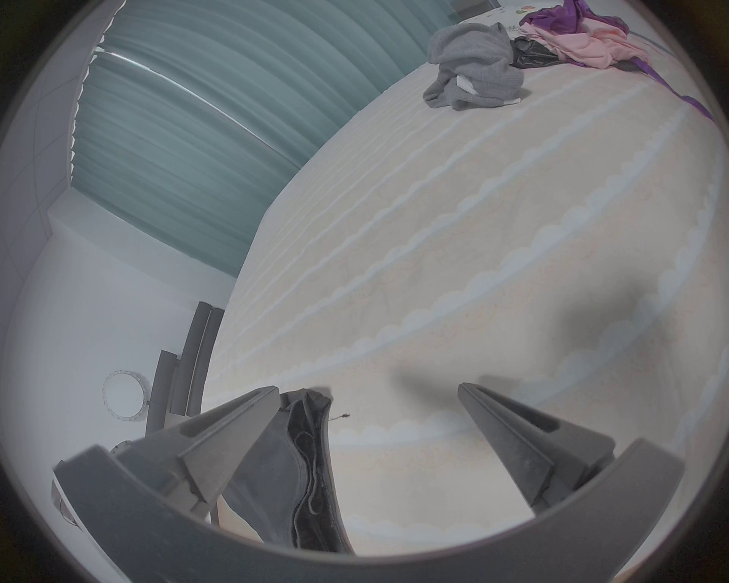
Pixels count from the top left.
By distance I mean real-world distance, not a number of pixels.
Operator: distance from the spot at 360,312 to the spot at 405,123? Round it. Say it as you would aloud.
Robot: Forty centimetres.
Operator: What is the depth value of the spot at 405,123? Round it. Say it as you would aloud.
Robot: Thirty-three centimetres.
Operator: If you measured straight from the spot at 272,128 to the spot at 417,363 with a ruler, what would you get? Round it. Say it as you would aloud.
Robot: One hundred sixty-two centimetres.
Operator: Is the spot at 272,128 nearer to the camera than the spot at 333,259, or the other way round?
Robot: The spot at 333,259.
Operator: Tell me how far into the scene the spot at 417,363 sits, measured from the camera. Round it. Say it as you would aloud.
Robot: Fourteen centimetres.
